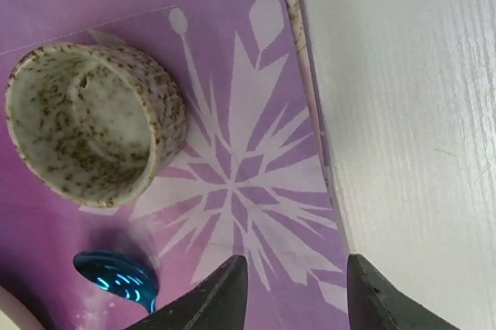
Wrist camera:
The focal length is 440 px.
How much is the width of the cup?
[1] 0.039 m
[2] 0.069 m
[2]
How far into the scene is the cup, counting from the camera?
[1] 0.218 m
[2] 0.133 m
[1]
